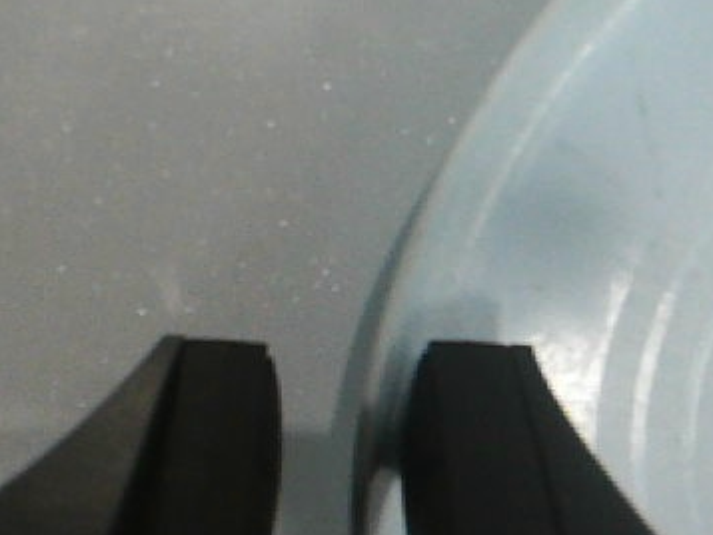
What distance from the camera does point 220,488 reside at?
0.089 m

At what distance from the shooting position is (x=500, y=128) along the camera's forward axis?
4.82 inches

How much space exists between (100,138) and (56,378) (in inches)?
1.25

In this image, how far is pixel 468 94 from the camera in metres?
0.123

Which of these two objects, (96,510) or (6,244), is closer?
(96,510)

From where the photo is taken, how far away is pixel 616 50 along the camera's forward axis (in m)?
0.121

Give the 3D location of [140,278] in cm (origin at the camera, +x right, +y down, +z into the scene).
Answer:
(-2.8, 0.1, 12.5)

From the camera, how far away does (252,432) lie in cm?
9.7

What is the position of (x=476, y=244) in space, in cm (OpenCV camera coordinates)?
(1.5, -0.3, 12.5)

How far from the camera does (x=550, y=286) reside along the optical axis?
0.418ft

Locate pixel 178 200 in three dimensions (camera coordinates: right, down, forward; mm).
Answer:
(-22, -8, 123)

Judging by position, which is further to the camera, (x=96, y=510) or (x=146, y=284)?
(x=146, y=284)

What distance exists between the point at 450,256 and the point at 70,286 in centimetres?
4.8

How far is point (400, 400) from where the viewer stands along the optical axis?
126mm

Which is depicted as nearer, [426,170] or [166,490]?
[166,490]

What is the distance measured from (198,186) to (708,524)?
8.3 centimetres

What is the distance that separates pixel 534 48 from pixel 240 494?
6.6 centimetres

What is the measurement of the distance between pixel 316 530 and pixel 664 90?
74mm

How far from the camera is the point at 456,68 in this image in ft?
0.403

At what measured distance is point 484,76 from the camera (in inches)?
4.83
